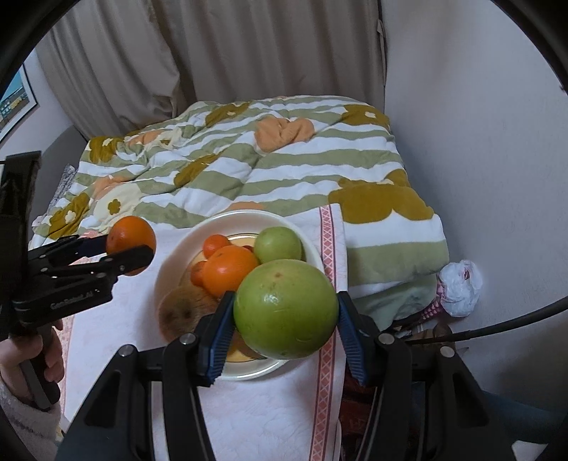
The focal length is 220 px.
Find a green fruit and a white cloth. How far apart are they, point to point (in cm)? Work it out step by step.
Green fruit: pixel (287, 307), depth ≈ 8.7 cm
White cloth: pixel (283, 415), depth ≈ 17.0 cm
Gap across the image ≈ 14.9 cm
Depth gap = 17.0 - 8.7 = 8.3 cm
Distance = √(gap across the image² + depth gap²) = √(14.9² + 8.3²) = 17.1 cm
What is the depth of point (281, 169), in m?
0.654
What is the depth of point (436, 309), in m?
0.535
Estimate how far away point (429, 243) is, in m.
0.347
